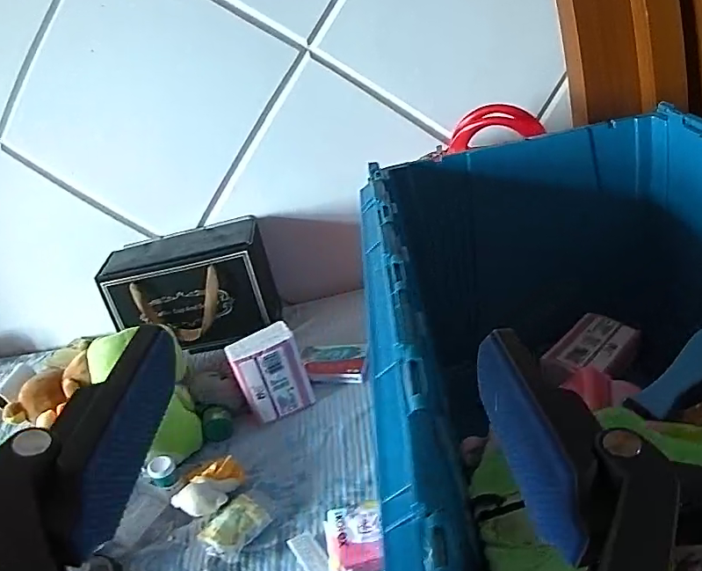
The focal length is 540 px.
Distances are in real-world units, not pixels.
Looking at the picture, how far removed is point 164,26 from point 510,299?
0.685m

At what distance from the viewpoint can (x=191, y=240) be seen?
887 mm

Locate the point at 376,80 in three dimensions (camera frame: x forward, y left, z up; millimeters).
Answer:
(859, -45, 341)

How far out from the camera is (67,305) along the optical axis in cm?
99.3

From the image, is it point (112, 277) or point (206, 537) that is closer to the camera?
point (206, 537)

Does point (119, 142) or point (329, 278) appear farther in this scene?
point (329, 278)

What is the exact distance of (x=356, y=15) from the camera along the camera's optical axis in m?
0.805

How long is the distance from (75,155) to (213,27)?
33.9cm

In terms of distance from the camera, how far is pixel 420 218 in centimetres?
65.7

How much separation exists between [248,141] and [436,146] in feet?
1.081

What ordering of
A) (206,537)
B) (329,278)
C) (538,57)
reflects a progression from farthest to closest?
1. (329,278)
2. (538,57)
3. (206,537)

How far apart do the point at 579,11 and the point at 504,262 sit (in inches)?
17.23

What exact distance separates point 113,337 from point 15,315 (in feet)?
1.586

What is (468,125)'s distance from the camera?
0.783 m

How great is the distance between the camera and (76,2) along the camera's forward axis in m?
0.732

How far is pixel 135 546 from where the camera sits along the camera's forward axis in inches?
22.05

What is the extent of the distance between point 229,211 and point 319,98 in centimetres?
25.6

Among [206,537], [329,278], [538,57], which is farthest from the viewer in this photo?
[329,278]

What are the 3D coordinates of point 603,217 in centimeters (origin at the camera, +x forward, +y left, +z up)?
(65.6, -33.4, 7.9)

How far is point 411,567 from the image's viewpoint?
0.662 feet

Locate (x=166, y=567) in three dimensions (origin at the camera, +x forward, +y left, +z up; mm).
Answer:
(531, 200, -330)

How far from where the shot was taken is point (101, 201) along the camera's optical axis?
90.2 cm

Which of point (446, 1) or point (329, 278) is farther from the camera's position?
point (329, 278)
